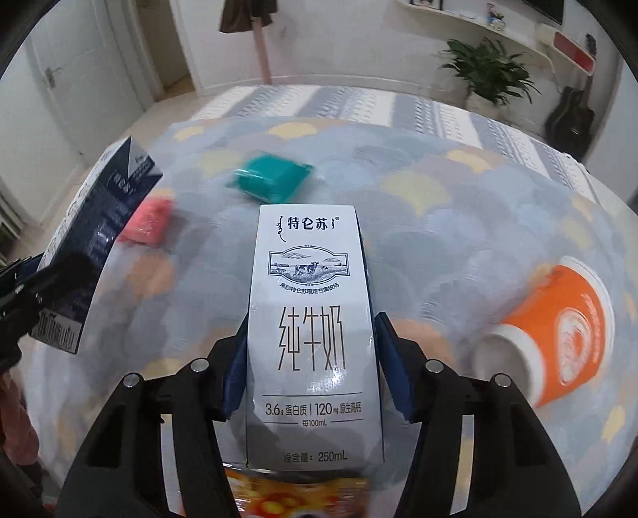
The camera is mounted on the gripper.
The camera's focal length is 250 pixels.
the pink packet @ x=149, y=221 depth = 175 mm.
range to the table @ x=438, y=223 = 170 mm.
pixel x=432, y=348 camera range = 127 mm.
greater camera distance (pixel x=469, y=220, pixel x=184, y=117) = Pixel x=184, y=117.
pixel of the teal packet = x=271, y=179
